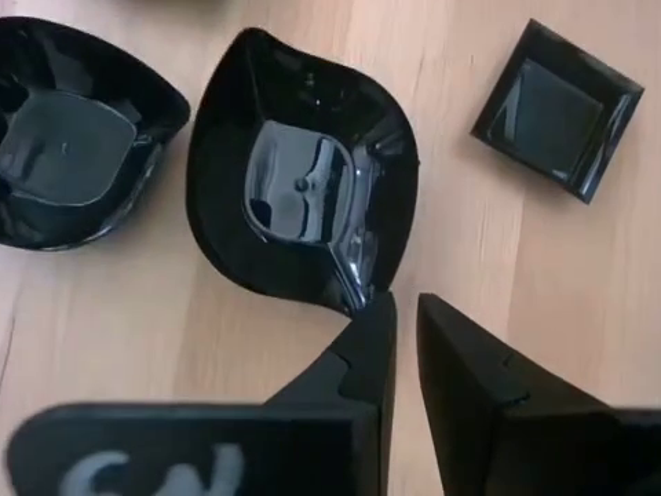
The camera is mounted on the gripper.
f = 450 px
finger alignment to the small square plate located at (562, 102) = 8.1 cm to the right, 4.6 cm up.
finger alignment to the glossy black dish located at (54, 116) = 14.0 cm to the left, 4.2 cm up.
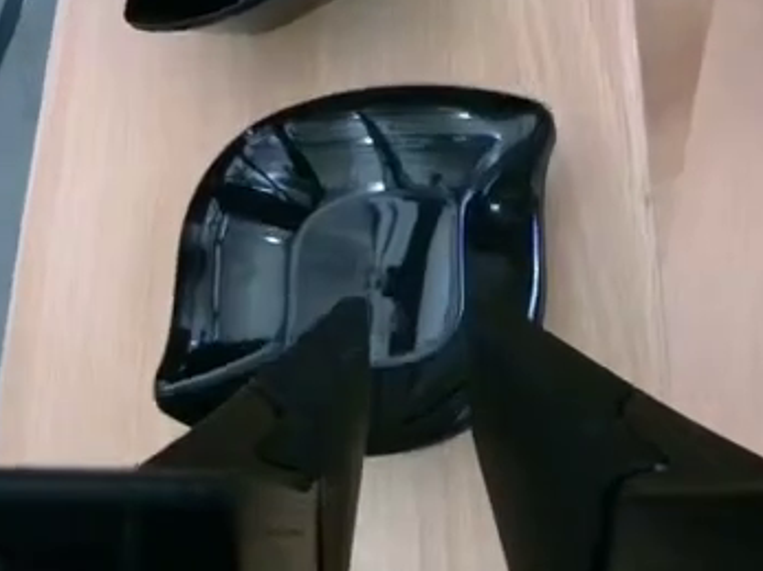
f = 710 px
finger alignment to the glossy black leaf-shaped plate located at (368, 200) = 0.3 cm to the left, 0.1 cm up.
